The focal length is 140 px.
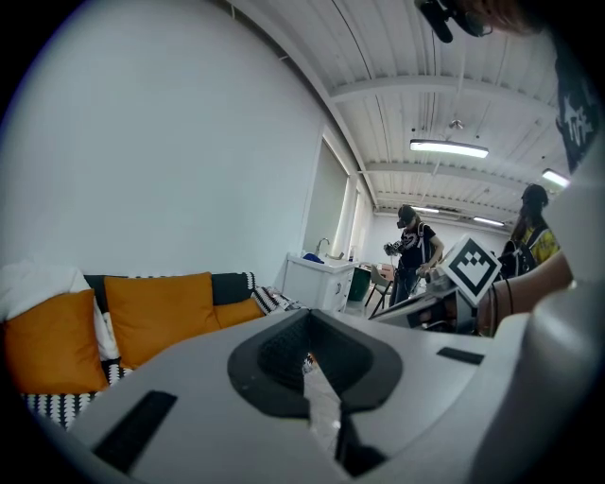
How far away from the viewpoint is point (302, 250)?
1.443 m

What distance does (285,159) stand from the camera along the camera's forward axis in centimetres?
116.2

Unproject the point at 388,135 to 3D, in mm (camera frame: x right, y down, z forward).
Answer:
(1317, -1654, 1724)

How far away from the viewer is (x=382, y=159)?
7.903ft

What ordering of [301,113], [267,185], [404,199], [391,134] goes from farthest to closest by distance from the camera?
1. [404,199]
2. [391,134]
3. [301,113]
4. [267,185]

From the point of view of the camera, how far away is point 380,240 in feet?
14.257

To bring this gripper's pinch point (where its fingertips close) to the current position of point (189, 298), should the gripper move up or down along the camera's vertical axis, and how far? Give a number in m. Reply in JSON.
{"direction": "down", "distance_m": 0.211}

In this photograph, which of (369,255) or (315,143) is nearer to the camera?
(315,143)

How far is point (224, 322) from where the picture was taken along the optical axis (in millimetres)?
664

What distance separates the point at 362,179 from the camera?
3220mm

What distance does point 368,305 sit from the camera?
7.599 feet

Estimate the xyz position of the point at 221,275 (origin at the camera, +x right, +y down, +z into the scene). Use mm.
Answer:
(-527, 216, 828)

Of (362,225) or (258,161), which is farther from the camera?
(362,225)

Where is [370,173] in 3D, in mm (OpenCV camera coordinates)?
(1449, -1508, 2808)

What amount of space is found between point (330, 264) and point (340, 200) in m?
1.662

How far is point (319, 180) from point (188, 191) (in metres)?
1.680

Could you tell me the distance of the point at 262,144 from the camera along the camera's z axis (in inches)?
37.23

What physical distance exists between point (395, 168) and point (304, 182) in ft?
7.276

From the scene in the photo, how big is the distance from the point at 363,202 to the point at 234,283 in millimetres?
3696

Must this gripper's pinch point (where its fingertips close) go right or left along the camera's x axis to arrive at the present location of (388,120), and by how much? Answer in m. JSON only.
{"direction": "right", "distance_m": 1.149}

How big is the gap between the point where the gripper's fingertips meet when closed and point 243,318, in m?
0.858

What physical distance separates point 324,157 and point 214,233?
1937mm

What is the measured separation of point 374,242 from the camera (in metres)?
4.427

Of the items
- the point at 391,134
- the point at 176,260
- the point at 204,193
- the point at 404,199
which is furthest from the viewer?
the point at 404,199

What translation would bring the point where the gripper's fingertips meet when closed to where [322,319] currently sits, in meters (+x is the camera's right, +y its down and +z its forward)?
(0.005, 0.001, -0.019)

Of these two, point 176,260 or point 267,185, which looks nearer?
point 176,260

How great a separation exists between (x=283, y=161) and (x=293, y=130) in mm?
368
